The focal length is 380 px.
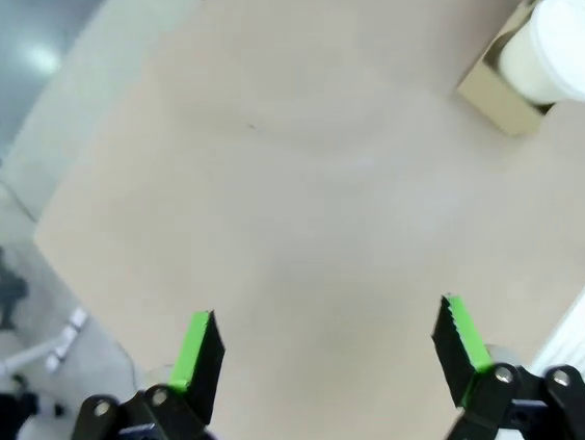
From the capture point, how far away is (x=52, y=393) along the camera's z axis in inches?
61.96

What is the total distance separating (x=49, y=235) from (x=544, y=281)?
65.7 cm

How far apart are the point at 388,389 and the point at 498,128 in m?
0.326

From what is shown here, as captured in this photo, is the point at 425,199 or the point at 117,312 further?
the point at 117,312

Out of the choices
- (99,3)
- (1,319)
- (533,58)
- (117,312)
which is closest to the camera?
(533,58)

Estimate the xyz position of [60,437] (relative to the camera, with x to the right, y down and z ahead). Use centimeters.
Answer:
(-131.9, 121.4, 158.1)

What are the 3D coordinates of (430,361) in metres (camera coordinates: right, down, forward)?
(0.157, 0.162, 0.390)

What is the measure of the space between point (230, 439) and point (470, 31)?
590 mm

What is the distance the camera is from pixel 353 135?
0.400 m

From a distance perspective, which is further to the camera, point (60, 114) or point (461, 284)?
point (60, 114)

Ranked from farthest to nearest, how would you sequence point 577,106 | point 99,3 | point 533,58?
point 99,3 → point 577,106 → point 533,58

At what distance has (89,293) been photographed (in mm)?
457

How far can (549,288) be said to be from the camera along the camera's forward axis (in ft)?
1.206

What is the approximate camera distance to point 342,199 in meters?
0.404

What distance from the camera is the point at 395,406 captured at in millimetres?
396

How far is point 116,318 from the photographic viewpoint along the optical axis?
1.479ft

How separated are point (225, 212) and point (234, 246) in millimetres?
39

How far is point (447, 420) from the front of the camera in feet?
1.271

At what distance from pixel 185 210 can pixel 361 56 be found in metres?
0.270

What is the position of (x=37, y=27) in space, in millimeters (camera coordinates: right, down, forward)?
(-1406, -1047, 1533)

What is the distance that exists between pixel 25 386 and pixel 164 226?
80.47 inches

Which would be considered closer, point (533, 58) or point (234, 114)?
point (533, 58)

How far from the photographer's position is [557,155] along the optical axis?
363mm
